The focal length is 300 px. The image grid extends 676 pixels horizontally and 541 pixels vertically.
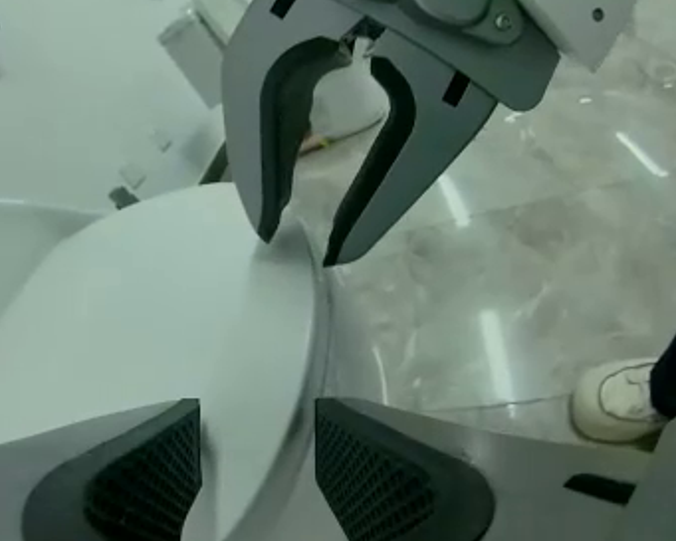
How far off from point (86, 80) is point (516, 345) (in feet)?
4.580

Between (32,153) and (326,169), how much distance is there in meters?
0.946

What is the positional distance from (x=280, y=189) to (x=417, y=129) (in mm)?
63

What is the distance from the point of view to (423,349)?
0.553 metres

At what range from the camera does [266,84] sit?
10.6 cm

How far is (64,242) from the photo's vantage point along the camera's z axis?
30.8 cm

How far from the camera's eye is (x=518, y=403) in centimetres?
44.2

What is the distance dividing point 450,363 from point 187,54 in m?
1.175

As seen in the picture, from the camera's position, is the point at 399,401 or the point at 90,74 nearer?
the point at 399,401

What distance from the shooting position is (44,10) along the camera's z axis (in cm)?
48.5

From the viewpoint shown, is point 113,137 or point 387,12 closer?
point 387,12

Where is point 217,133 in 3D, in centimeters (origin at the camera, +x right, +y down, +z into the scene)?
(-61.5, -73.4, 140.3)

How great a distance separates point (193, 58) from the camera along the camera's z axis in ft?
2.667

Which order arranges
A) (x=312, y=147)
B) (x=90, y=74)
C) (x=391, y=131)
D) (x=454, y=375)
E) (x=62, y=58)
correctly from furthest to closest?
(x=312, y=147), (x=90, y=74), (x=62, y=58), (x=454, y=375), (x=391, y=131)

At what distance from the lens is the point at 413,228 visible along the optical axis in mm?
729

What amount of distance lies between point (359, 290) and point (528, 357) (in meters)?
0.352

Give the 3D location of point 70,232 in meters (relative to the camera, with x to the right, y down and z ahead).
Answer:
(-0.390, -0.053, 0.327)

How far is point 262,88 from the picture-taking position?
106 mm

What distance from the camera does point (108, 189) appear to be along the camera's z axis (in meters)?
0.753

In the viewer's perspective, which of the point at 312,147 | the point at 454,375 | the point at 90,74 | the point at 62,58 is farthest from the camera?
the point at 312,147

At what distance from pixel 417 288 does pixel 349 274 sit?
161mm

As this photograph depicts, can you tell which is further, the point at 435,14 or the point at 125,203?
the point at 125,203

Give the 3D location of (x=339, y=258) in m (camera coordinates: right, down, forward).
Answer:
(0.001, -0.005, 0.133)
